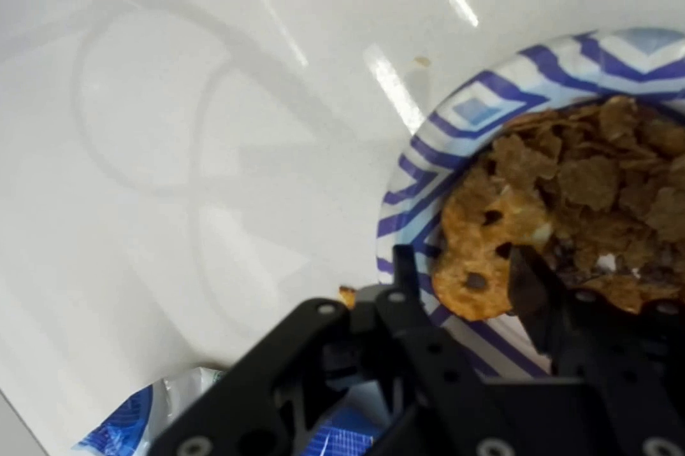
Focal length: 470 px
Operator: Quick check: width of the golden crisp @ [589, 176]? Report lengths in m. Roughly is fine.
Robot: 0.02 m
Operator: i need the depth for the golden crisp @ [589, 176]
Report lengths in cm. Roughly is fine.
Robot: 15 cm
